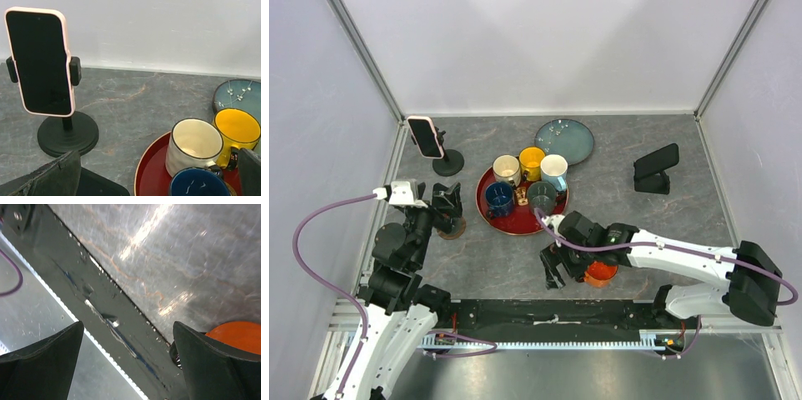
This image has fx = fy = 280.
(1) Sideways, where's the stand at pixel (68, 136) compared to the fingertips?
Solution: Relative to the jaws, the side-to-side position of the stand at pixel (68, 136) is 17.0 cm to the left.
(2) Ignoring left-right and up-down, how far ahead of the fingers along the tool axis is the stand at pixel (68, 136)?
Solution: Measured along the approach axis, the fingertips are short of the stand at pixel (68, 136) by 22.2 cm.
